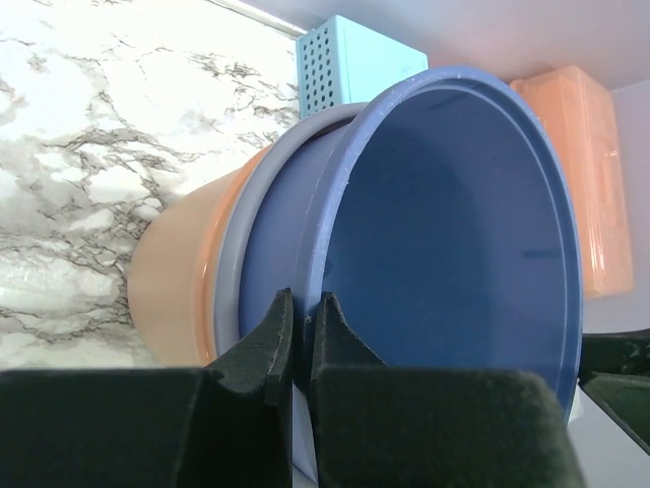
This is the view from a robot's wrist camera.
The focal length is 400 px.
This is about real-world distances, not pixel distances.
pixel (553, 215) distance from pixel (116, 333)	40.7 centimetres.
pixel (73, 62) to pixel (553, 215) depth separation	12.5 centimetres.
pixel (4, 244) depth value	35.3 centimetres.
pixel (623, 262) distance from pixel (4, 244)	91.1 centimetres.
pixel (401, 262) observed depth	31.3 centimetres.
pixel (623, 262) distance from lens	72.3 centimetres.
viewer distance to pixel (116, 333)	40.1 centimetres.
